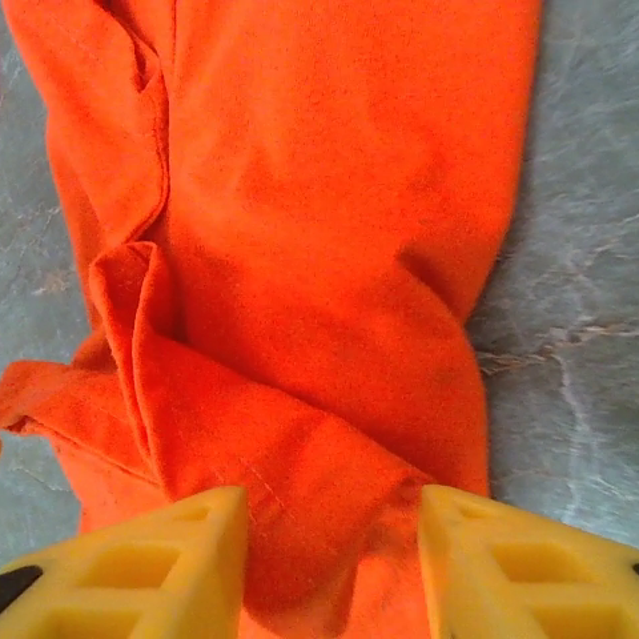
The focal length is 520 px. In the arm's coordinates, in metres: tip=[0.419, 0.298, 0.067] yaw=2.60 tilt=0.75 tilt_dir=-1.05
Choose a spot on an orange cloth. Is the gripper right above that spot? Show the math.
Orange cloth: at (286, 173)
Where the gripper would land: (362, 493)
Offset right in the image ≈ -0.031 m
Offset up in the image ≈ 0.064 m
Image right, in the arm's axes = (cos(yaw), sin(yaw)) = (cos(2.60), sin(2.60)) = (-0.857, 0.516)
Image up, in the arm's axes = (-sin(yaw), cos(yaw)) = (-0.516, -0.857)
Move = offset right × image right + offset up × image up = -0.031 × (-0.857, 0.516) + 0.064 × (-0.516, -0.857) = (-0.006, -0.071) m
New position = tip + move = (0.419, 0.298) + (-0.006, -0.071) = (0.413, 0.227) m
Length of the move = √((-0.006)² + (-0.071)²) = 0.071 m
Lined up (within 0.02 m)? 0.071 ≥ 0.02, so no
